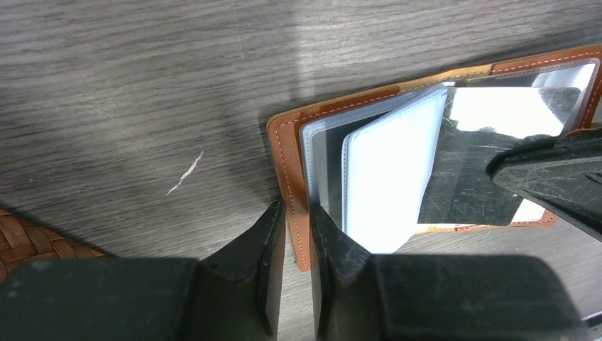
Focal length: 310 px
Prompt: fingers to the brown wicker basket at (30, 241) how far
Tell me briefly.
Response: approx 4.1 inches

